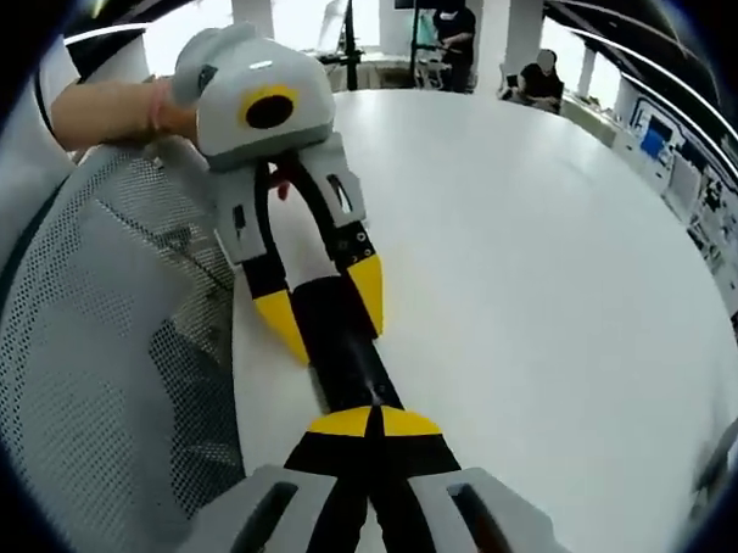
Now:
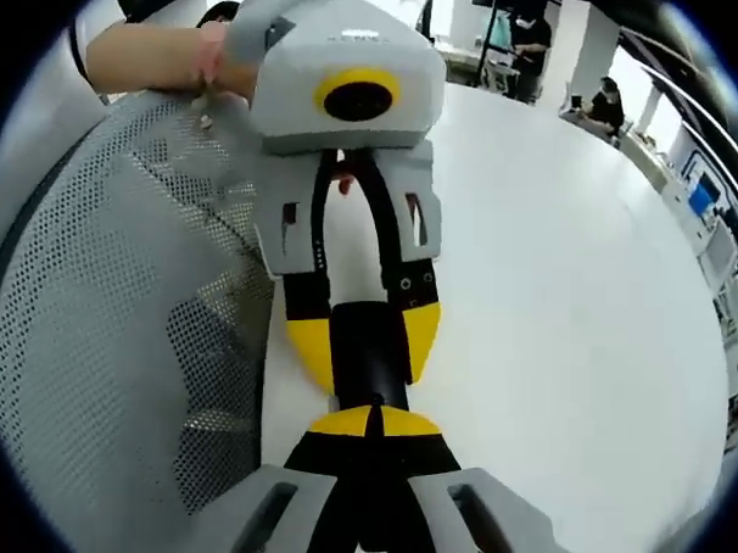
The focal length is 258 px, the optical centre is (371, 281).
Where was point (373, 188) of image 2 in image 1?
[301, 181]
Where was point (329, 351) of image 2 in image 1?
[292, 325]
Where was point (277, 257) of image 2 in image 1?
[235, 251]
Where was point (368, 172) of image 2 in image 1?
[295, 170]
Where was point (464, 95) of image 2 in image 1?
[397, 97]
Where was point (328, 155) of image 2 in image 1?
[261, 165]
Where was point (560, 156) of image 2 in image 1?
[496, 131]
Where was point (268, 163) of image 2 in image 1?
[218, 175]
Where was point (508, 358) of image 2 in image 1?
[469, 309]
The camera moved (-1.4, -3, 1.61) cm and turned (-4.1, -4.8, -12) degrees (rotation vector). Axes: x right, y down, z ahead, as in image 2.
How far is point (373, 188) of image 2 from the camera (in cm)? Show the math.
In image 1: (301, 181)
Lens distortion: too large to triangulate
Depth by eye: about 12.5 cm
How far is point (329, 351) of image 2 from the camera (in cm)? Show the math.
In image 1: (292, 325)
Lens distortion: small
Without the rotation = (292, 325) rotated by (4.1, 4.8, 12) degrees = (310, 291)
Parallax in y = 291 - 351 = -60 px
Pixels from centre = 291 - 281 = 10 px
Depth = (focal length * move down - pixels from centre * move ahead) / parallax = (258 * (-3) - 10 * 1.61) / (-60) = (-774 - 16.1) / (-60) = -790.1 / (-60) = 13.2 cm
